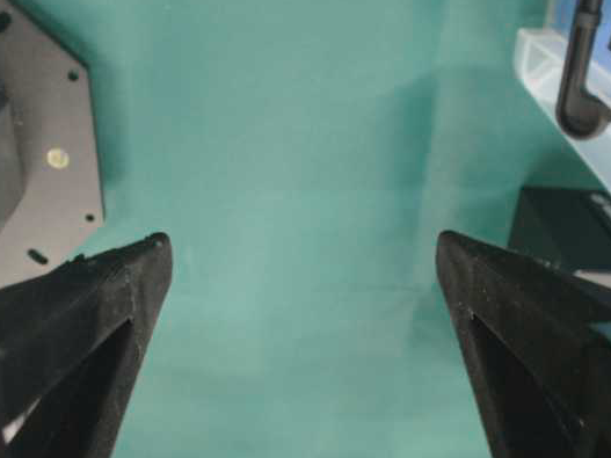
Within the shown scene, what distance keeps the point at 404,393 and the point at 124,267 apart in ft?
1.285

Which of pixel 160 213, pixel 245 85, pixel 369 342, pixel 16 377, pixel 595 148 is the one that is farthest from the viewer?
pixel 369 342

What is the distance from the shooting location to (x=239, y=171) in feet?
1.332

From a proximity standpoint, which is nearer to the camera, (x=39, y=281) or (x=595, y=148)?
(x=39, y=281)

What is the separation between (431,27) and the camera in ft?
1.225

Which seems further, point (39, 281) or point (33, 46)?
point (33, 46)

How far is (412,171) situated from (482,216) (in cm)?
5.4

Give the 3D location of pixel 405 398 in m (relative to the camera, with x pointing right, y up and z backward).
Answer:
(0.067, -0.114, -0.501)

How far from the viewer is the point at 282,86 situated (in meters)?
0.383

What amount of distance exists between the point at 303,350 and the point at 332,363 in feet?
0.073

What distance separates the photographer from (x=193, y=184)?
16.08 inches

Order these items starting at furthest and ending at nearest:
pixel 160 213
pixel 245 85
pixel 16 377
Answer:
pixel 160 213
pixel 245 85
pixel 16 377

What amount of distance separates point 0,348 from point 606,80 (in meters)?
0.262

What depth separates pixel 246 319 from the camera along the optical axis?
459 mm

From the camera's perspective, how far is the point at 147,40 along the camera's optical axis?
366 mm

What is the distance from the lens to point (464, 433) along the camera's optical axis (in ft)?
1.709

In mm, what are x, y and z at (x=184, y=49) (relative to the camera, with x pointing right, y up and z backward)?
(-61, 91, -369)

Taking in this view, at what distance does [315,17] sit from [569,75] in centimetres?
13.2

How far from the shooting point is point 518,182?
42.4 centimetres

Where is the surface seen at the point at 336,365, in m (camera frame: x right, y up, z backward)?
(0.020, -0.089, -0.483)

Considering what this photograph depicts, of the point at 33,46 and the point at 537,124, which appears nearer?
the point at 33,46

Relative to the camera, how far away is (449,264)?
144mm

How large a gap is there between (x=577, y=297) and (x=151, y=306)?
8.4 cm
